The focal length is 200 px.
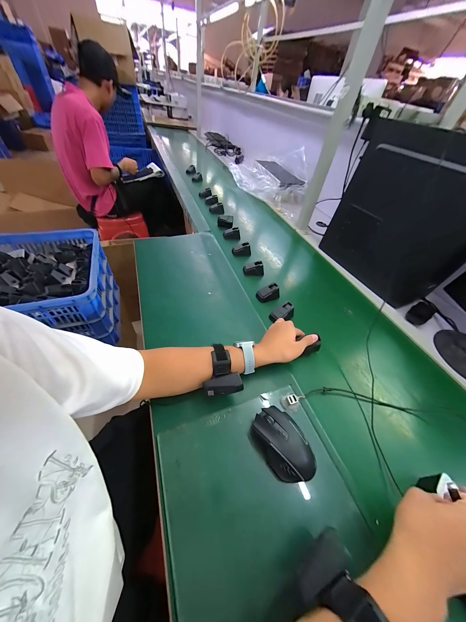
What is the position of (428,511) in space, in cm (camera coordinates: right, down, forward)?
(24.4, 25.0, 25.5)

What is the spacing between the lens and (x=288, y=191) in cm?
110.4

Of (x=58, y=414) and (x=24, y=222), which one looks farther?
(x=24, y=222)

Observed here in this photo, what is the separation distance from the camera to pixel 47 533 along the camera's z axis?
238 millimetres

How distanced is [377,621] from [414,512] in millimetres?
122

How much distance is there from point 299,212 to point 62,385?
3.969ft

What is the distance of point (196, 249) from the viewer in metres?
0.748

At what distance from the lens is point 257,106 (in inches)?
57.48

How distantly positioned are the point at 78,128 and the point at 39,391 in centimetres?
142.7

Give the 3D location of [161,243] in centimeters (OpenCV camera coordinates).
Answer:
(-28.1, -26.4, 79.9)

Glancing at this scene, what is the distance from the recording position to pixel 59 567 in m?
0.243

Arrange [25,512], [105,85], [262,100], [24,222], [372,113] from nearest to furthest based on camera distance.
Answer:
1. [25,512]
2. [372,113]
3. [105,85]
4. [262,100]
5. [24,222]

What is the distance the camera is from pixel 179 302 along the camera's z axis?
0.588m

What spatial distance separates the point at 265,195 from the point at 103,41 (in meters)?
1.896

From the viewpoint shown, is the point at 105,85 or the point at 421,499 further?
the point at 105,85

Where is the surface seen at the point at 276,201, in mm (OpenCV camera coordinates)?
(247, -614, 1147)

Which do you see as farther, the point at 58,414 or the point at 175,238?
the point at 175,238

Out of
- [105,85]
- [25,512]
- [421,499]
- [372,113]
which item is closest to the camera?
[25,512]

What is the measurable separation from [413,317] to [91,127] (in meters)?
1.619

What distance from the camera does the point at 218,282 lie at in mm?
632

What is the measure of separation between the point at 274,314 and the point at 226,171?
1416mm

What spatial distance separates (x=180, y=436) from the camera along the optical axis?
360mm

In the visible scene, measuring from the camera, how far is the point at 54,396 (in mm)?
229
